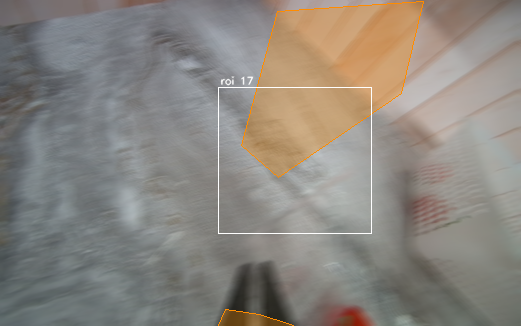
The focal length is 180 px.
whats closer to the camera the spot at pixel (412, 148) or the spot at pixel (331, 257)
spot at pixel (331, 257)
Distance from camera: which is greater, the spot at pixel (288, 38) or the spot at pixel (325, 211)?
spot at pixel (288, 38)
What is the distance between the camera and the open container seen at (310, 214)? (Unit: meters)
0.214
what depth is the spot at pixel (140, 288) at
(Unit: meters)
0.126
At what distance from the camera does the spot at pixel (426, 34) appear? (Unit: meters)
0.348
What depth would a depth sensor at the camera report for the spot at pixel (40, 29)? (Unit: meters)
0.175
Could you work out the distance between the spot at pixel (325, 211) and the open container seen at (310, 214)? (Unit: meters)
0.024
